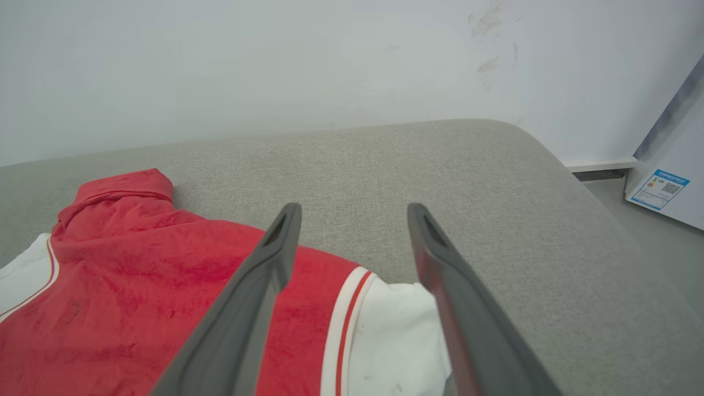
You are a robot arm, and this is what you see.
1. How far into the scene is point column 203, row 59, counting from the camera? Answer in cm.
52.3 centimeters, roughly.
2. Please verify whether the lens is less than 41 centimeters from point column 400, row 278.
Yep
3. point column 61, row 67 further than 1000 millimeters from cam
Nope
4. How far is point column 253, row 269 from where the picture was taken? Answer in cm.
Point column 253, row 269 sits about 7.7 centimeters away.
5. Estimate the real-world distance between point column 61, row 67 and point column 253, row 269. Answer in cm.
Looks like 77.1 centimeters.
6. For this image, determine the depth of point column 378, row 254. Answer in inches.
Point column 378, row 254 sits about 9.9 inches away.
